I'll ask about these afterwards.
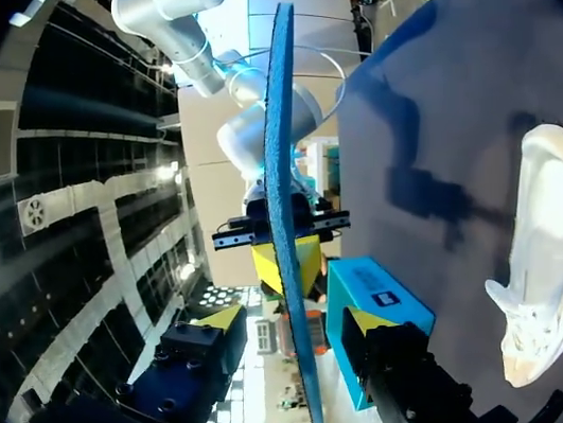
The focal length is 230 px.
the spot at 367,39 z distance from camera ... 1.72 m
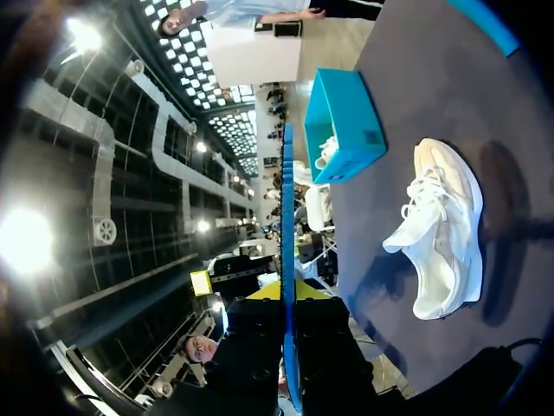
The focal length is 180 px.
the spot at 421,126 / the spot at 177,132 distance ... 7.16 m
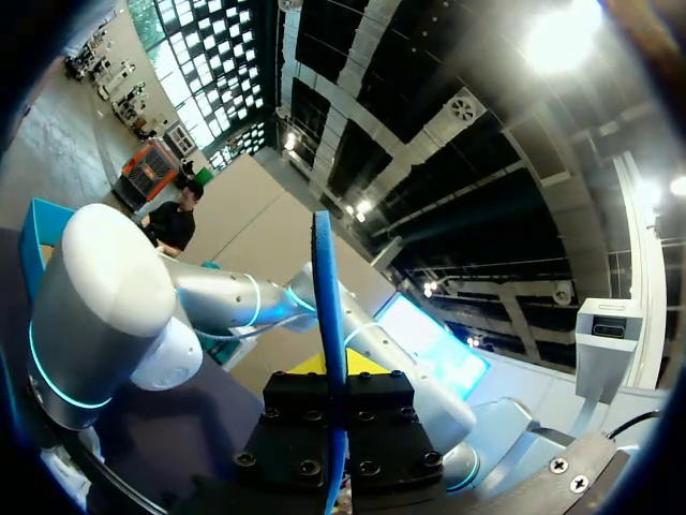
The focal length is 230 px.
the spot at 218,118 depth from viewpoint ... 5.27 m
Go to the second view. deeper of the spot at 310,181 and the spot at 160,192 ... The spot at 160,192
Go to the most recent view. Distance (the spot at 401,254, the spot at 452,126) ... 5.16 m
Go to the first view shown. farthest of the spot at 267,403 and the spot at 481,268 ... The spot at 267,403
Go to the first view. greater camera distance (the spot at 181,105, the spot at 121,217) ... The spot at 121,217
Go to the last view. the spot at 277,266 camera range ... 2.18 m
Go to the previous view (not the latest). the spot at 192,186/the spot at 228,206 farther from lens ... The spot at 228,206
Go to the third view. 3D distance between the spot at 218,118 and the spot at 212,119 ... 0.20 m
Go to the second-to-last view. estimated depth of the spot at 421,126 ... 0.26 m
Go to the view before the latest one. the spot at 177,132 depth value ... 5.24 m
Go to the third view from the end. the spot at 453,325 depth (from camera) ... 0.28 m
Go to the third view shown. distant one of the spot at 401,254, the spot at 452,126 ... The spot at 401,254
